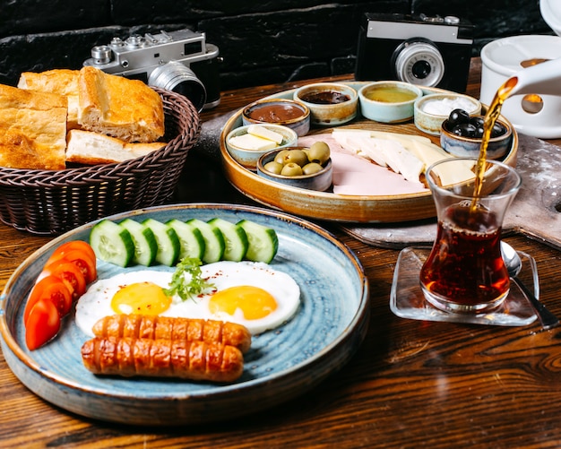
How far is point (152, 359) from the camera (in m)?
1.436
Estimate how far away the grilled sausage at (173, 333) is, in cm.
150.0
